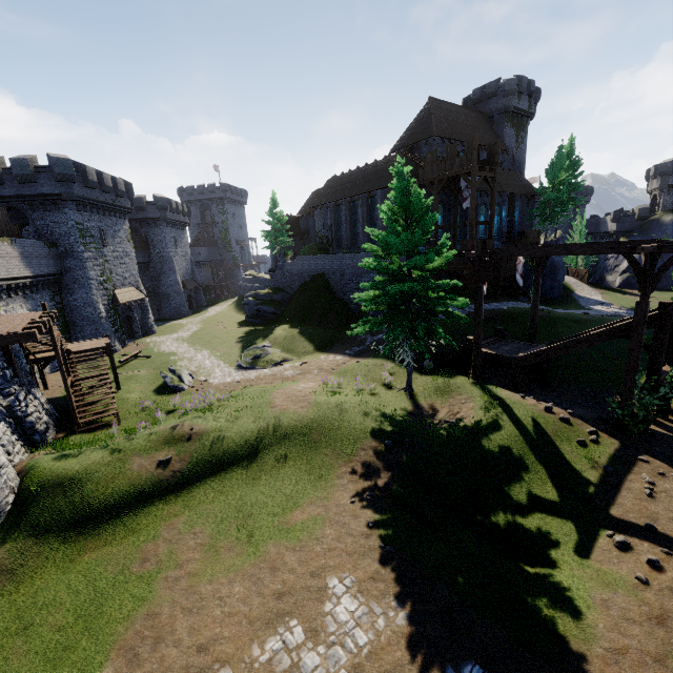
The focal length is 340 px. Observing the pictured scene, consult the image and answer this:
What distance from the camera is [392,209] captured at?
15.4 meters

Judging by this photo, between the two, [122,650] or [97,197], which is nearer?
[122,650]

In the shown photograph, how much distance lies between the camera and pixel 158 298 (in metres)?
50.4

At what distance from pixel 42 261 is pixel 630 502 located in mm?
37194

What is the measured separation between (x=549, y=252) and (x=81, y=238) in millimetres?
35669

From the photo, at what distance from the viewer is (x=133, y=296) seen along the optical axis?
120 ft

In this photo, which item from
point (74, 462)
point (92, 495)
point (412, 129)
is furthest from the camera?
point (412, 129)

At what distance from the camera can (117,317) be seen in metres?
34.4

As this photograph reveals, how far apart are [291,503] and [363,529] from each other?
280 centimetres

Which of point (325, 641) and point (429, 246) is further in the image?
point (429, 246)

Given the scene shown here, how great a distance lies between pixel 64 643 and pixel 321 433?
364 inches

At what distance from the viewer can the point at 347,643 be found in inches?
275

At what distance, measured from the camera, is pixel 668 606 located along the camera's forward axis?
22.3 ft

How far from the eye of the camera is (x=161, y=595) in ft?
28.0

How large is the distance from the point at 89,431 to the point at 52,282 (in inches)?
708

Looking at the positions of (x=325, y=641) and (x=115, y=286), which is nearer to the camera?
(x=325, y=641)

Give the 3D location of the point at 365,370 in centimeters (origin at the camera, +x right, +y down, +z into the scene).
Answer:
(183, 216, 2127)

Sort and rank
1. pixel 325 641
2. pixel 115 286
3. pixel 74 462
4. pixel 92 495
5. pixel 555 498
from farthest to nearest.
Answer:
pixel 115 286
pixel 74 462
pixel 92 495
pixel 555 498
pixel 325 641

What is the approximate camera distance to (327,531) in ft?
32.7

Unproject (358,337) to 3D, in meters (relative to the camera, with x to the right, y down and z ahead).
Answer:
(1.76, 0.04, 27.50)

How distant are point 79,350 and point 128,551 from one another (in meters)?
15.2

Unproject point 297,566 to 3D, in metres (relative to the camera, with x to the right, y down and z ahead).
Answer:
(-1.04, 6.09, 8.91)

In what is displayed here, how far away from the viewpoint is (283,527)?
34.2 feet
